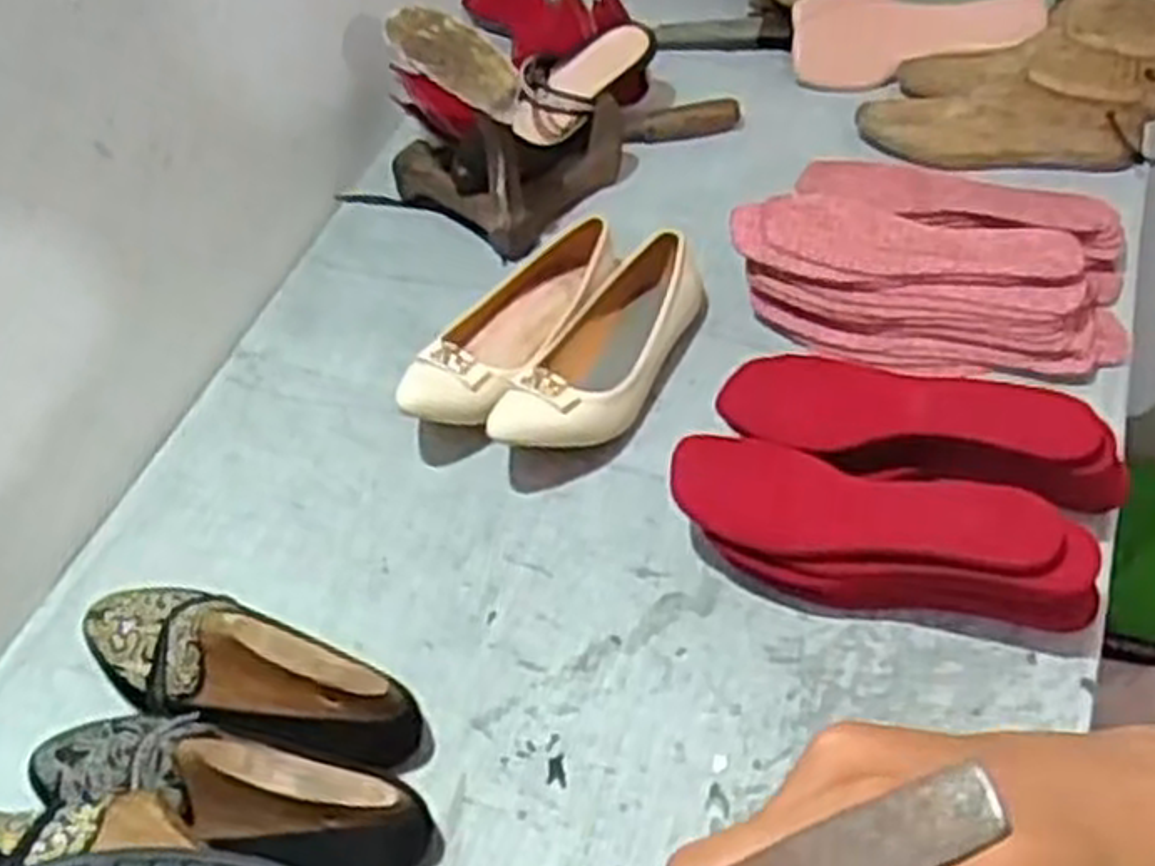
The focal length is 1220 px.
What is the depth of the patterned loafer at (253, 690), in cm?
76.3
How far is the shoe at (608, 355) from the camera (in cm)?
93.0
